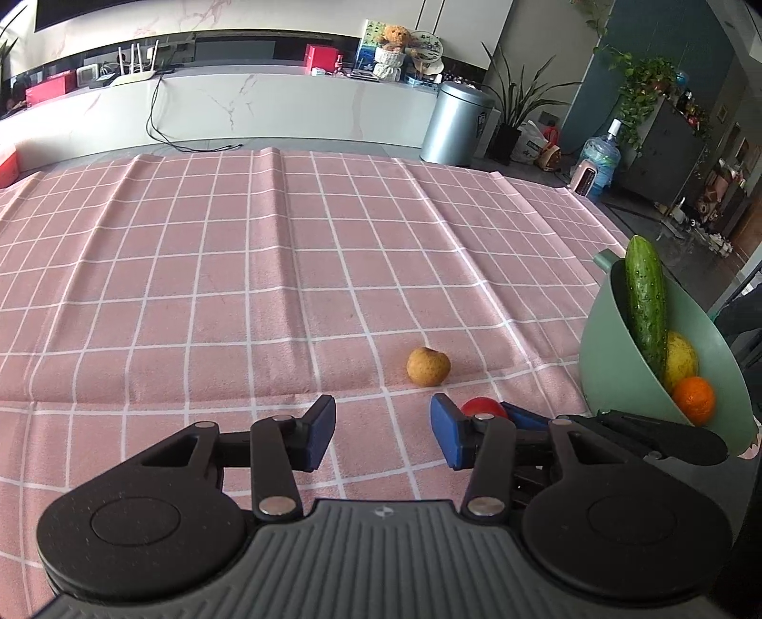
the pink checked cloth seen at (x=237, y=266) depth estimate	25 cm
the pink checked cloth seen at (x=237, y=266)–the small brown round fruit seen at (x=428, y=365) distance	16 cm
closer to viewer the metal bin seen at (x=454, y=121) vs the green colander bowl seen at (x=614, y=352)	the green colander bowl
